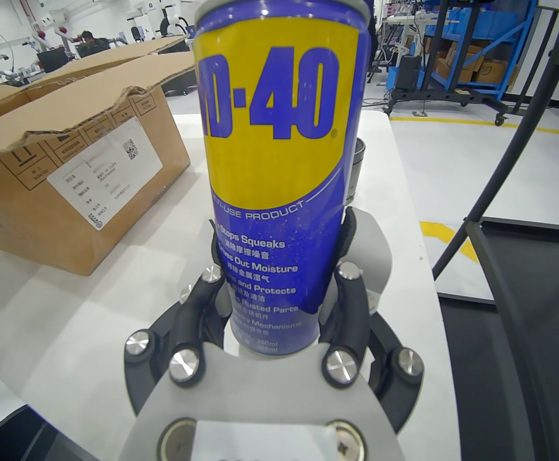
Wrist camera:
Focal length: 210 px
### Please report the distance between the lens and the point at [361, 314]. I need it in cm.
Looks like 6.9 cm.

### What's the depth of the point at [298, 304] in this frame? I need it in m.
The point at [298, 304] sits about 0.098 m away.

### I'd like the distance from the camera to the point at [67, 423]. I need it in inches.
I'd say 5.2 in.

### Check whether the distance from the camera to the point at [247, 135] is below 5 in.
Yes.

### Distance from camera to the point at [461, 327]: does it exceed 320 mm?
Yes.

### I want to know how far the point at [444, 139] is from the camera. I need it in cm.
The depth is 158.2 cm.

